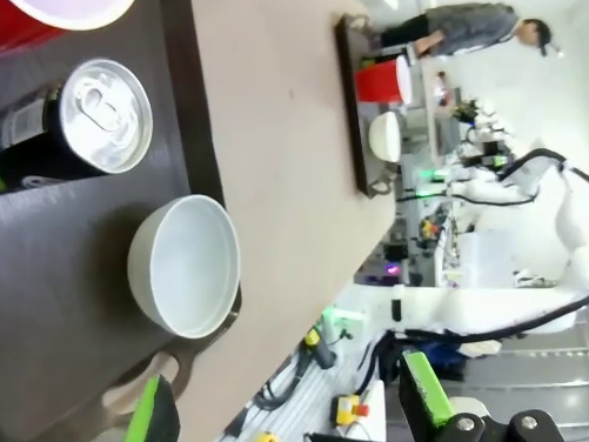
[INFO] less depth (point [422, 260] vs point [367, 420]): Point [367, 420].
[INFO] range point [400, 323] to point [528, 399]: 311 centimetres.
[INFO] real distance point [367, 420] to point [72, 379]: 105 centimetres.
[INFO] distant one of point [550, 87], point [400, 323]: Point [550, 87].
